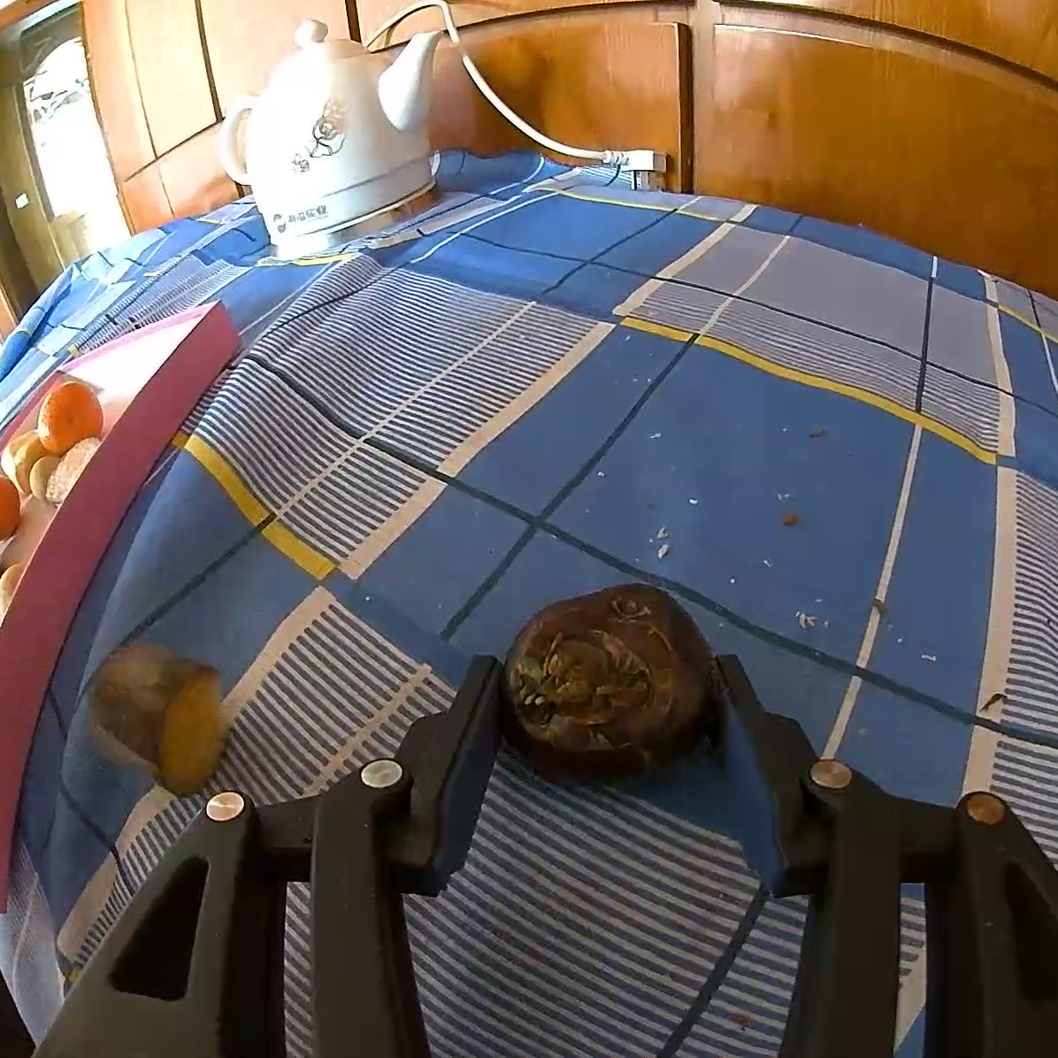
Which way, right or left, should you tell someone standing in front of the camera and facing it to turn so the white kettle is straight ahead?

Right.

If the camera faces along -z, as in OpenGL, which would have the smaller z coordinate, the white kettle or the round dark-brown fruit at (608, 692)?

The white kettle.

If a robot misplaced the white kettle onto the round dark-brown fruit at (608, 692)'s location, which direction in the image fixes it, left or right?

Left.

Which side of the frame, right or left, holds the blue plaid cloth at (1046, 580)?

Right.

